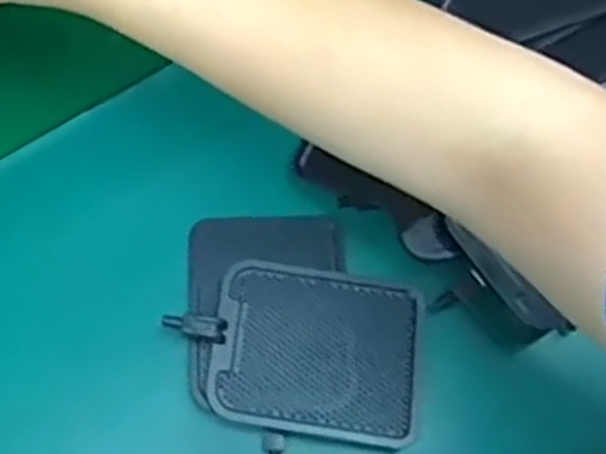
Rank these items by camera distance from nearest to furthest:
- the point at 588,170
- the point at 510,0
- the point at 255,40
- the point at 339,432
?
the point at 588,170
the point at 255,40
the point at 339,432
the point at 510,0

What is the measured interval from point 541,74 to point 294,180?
182 mm

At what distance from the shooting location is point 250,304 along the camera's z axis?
44.5 centimetres

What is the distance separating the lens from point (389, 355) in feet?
1.466

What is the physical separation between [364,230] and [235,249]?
68 mm

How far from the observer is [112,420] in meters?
0.439

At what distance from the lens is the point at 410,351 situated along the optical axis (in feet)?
1.473

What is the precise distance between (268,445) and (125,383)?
7.6 centimetres

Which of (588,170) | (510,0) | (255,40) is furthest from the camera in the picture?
(510,0)

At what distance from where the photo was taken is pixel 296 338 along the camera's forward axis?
17.46 inches

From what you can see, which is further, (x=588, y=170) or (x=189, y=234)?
(x=189, y=234)

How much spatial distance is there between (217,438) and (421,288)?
0.407 feet

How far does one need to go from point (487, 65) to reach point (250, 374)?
0.624 ft

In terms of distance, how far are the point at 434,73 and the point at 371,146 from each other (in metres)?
0.039

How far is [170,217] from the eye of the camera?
1.540 feet

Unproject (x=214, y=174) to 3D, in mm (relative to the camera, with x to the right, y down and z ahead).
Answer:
(-49, -29, 484)

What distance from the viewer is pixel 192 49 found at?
362 mm

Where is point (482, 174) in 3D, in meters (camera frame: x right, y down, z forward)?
(0.063, -0.020, 0.328)

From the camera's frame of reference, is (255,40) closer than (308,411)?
Yes

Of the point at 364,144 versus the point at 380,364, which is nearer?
the point at 364,144

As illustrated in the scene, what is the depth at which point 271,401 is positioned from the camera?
0.431 metres

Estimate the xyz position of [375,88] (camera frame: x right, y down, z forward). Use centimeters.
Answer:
(2.7, -5.2, 33.5)

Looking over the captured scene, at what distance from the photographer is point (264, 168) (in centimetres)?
48.8
